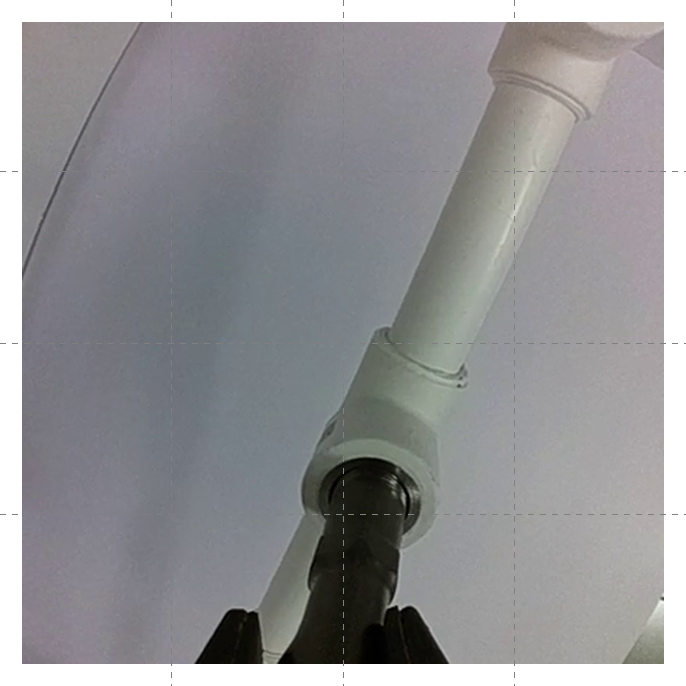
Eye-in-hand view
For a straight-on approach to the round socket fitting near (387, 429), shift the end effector two centimetres right and one centimetre up.
